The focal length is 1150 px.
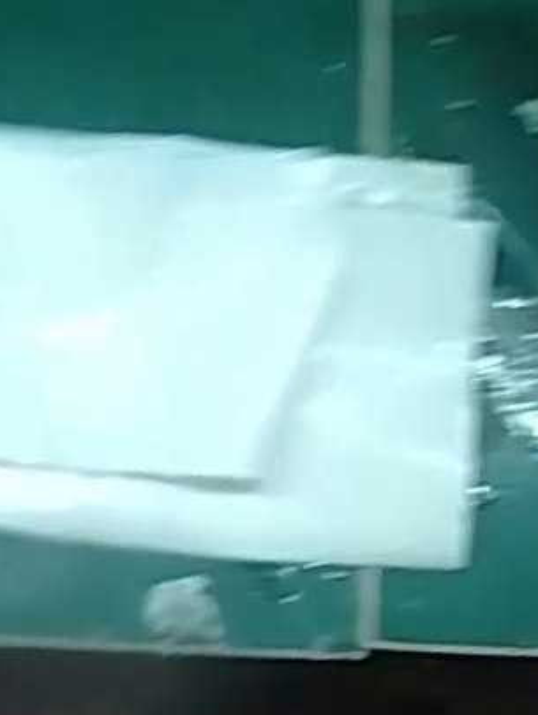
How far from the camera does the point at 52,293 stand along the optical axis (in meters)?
0.278

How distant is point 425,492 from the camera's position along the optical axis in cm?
28.2

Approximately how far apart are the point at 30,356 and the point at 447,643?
0.123 metres

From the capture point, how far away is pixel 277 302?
0.282 meters

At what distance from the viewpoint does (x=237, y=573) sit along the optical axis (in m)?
0.278

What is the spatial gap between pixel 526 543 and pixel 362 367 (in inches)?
2.35

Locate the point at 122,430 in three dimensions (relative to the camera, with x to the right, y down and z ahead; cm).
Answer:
(-3.6, 1.8, 27.6)

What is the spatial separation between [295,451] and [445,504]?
3.9 centimetres

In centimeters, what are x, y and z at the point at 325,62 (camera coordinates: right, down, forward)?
(1.4, -7.8, 31.0)

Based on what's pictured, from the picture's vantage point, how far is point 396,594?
280 millimetres

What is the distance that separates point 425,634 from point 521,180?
0.393 feet

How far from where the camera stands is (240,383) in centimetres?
28.0

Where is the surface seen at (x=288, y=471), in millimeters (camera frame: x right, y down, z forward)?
(5, 28, 279)

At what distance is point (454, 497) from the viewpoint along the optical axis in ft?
0.925

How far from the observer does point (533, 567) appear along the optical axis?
0.286 metres

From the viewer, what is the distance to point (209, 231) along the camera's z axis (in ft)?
0.930

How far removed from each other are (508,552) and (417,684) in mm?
239

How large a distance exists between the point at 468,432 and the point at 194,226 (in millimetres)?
84
